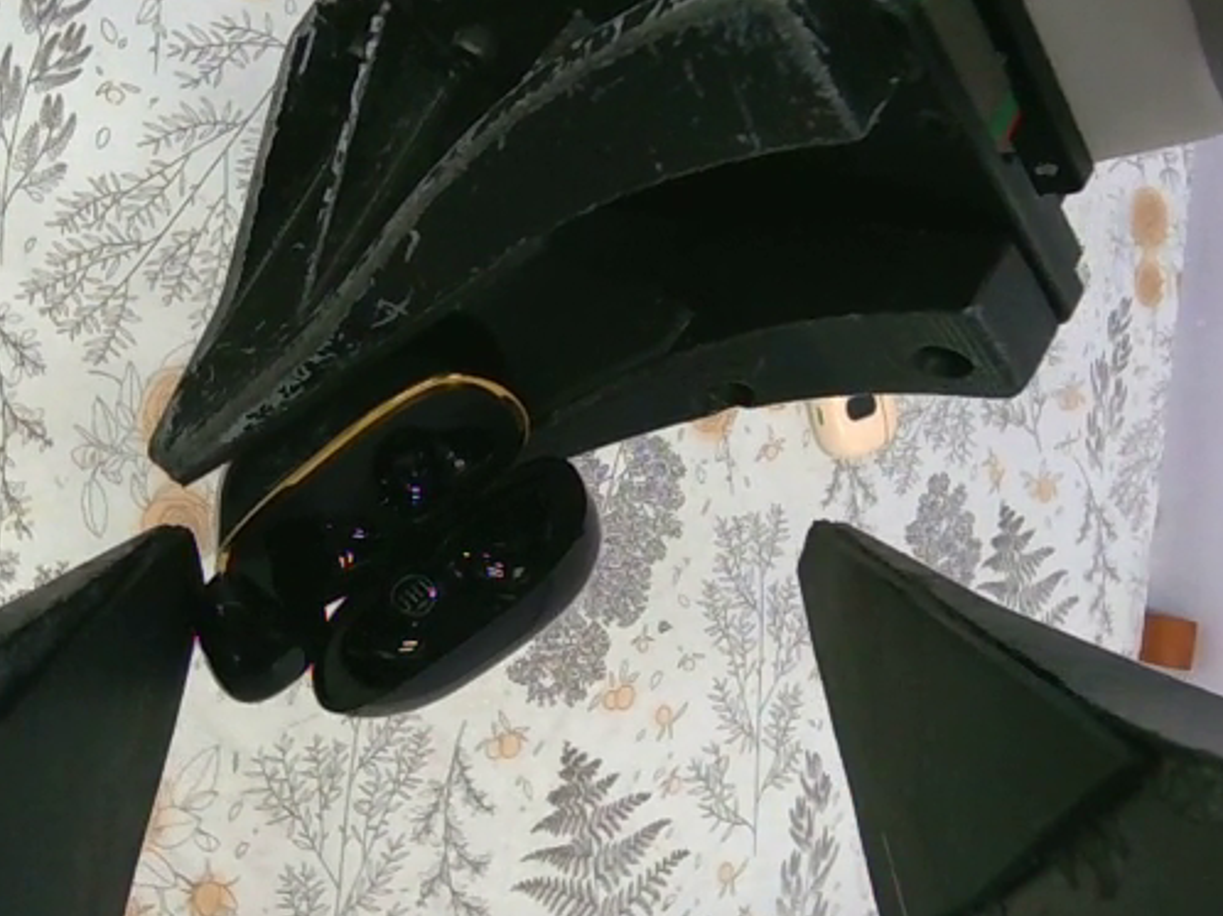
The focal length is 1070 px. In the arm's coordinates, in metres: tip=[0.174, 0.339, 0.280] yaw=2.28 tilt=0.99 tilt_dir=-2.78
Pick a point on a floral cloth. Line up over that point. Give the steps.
Floral cloth: pixel (578, 823)
Spot straight below the gripper: (500, 547)
Gap right in the image ≈ 0.176 m
Gap up in the image ≈ -0.153 m
Image right, in the arm's axes = (cos(yaw), sin(yaw)) = (cos(2.28), sin(2.28)) = (-0.651, 0.759)
Image up, in the arm's axes = (-sin(yaw), cos(yaw)) = (-0.759, -0.651)
Move = gap right * image right + gap up * image up = 0.176 * (-0.651, 0.759) + (-0.153) * (-0.759, -0.651) = (0.002, 0.233) m
Goal = tip + move = (0.174, 0.339) + (0.002, 0.233) = (0.176, 0.572) m
Distance to move = sqrt(0.002^2 + 0.233^2) = 0.233 m
Already lined up (within 0.02 m)? 0.233 >= 0.02, so no
